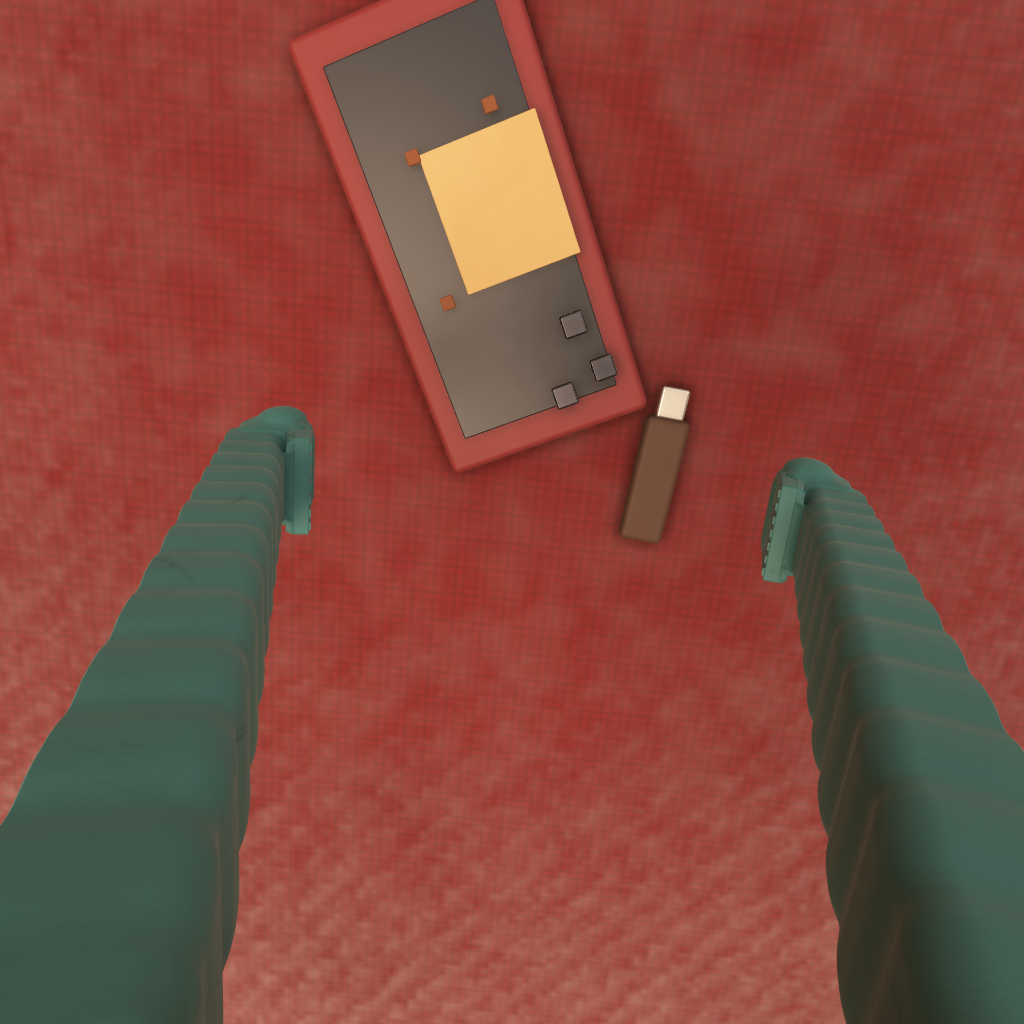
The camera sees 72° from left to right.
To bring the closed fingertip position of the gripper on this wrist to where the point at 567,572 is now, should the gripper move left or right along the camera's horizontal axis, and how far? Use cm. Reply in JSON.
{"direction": "right", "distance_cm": 2.6}

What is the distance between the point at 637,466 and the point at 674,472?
24 millimetres

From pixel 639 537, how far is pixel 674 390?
96 mm

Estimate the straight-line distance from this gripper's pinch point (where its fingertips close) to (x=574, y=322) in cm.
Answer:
15.2

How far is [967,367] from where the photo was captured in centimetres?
43.1

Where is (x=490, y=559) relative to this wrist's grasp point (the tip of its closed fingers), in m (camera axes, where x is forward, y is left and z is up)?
(0.170, 0.027, -0.044)

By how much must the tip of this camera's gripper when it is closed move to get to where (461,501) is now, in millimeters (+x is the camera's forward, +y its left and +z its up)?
(160, 45, -5)

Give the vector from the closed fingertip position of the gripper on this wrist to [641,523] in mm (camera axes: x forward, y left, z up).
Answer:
(149, -72, -19)

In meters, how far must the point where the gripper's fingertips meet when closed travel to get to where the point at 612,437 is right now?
0.16

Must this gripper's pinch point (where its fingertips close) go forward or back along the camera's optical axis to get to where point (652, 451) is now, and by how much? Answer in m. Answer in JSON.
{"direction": "forward", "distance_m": 0.137}

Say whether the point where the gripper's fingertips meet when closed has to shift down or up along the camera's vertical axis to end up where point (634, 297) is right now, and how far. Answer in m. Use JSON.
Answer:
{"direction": "up", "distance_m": 0.119}

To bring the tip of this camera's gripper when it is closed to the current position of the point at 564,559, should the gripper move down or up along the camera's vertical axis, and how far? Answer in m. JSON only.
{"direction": "down", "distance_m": 0.043}

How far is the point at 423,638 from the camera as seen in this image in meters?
0.49

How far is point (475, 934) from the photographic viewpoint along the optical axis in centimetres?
55.9

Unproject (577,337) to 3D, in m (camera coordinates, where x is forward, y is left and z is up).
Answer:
(0.421, -0.039, 0.105)

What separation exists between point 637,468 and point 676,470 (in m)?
0.03

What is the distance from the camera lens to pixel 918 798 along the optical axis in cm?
8.9

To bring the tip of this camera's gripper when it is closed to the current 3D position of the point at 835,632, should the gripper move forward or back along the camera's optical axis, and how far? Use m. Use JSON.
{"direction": "back", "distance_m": 0.152}

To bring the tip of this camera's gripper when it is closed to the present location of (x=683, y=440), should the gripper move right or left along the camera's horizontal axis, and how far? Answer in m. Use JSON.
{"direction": "right", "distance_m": 0.095}

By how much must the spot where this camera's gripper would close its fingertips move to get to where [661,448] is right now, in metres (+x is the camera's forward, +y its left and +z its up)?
(0.136, -0.082, 0.028)
